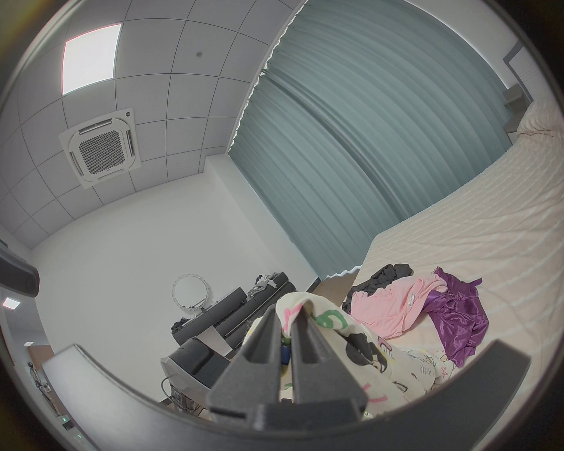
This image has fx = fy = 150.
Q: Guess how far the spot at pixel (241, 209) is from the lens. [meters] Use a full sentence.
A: In this image, the depth of the spot at pixel (241, 209) is roughly 2.314 m.
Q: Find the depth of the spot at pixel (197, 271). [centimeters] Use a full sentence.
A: Along the camera's viewing axis, the spot at pixel (197, 271) is 194.5 cm out.
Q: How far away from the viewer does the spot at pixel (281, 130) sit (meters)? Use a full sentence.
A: Along the camera's viewing axis, the spot at pixel (281, 130) is 1.775 m out.
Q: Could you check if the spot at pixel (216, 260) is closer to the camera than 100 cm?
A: No
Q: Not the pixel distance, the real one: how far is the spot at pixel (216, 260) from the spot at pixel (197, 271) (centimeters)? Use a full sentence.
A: From the spot at pixel (216, 260) to the spot at pixel (197, 271) it is 32.2 cm.
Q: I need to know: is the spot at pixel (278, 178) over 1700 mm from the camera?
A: Yes
